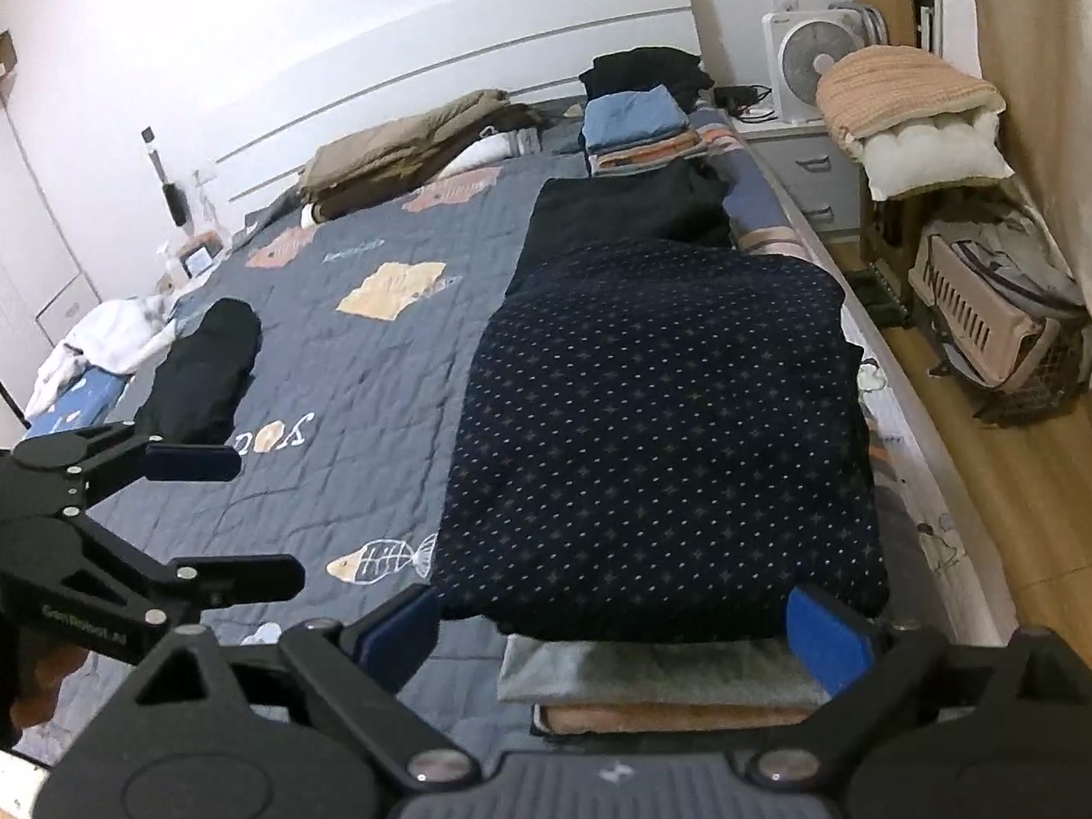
Any idea how wide the navy fabric @ 663,457 is? I need it in millimetres.
=> The true width of the navy fabric @ 663,457 is 219 mm.
Check which of the fish skeleton drawing @ 379,557 and the black garment @ 645,66 is farther from the camera.
=> In this photo, of the fish skeleton drawing @ 379,557 and the black garment @ 645,66, the more distant one is the black garment.
Tell me the distance between the fish skeleton drawing @ 379,557 and the black garment @ 645,66. I need it in millimetres.
=> The estimated distance from the black garment @ 645,66 to the fish skeleton drawing @ 379,557 is 1467 mm.
